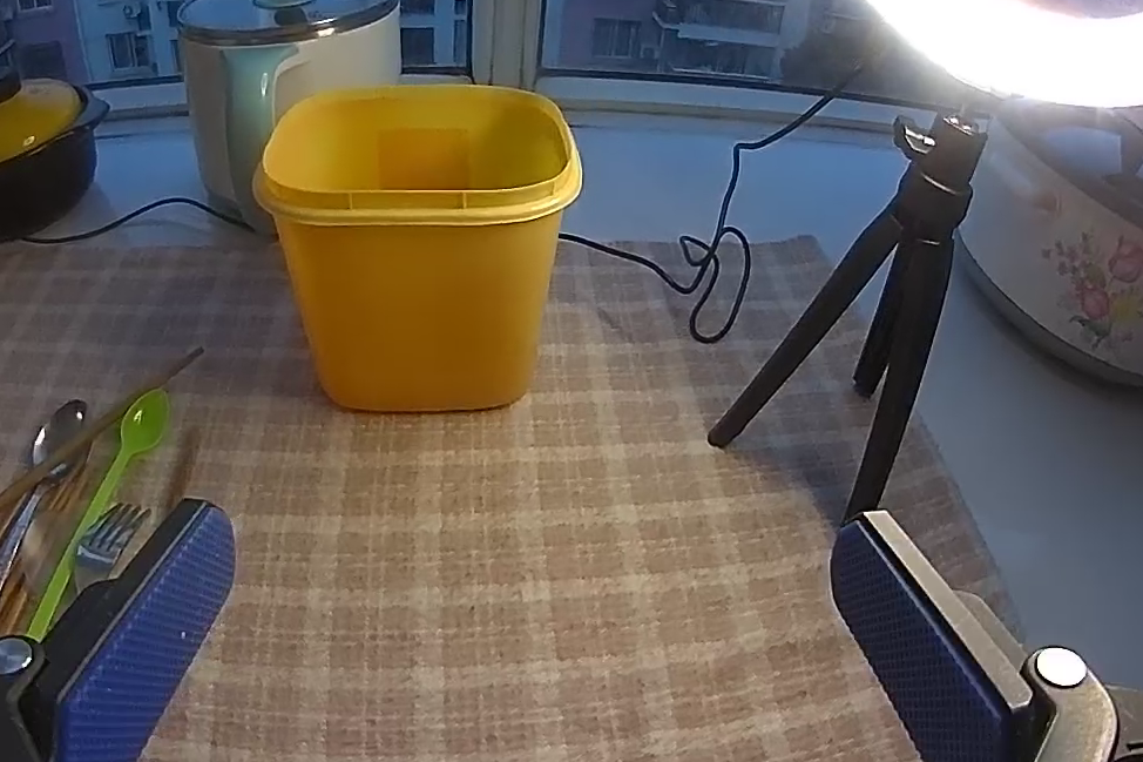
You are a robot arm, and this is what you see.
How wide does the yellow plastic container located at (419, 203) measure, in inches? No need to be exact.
That'd be about 5 inches.
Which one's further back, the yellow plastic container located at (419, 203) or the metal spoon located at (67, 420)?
I'd go with the metal spoon.
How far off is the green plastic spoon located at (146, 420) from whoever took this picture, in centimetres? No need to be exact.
It's about 35 centimetres away.
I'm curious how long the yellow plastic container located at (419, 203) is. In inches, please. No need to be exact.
7 inches or so.
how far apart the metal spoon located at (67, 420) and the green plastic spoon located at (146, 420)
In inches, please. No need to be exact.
Straight line: 2 inches.
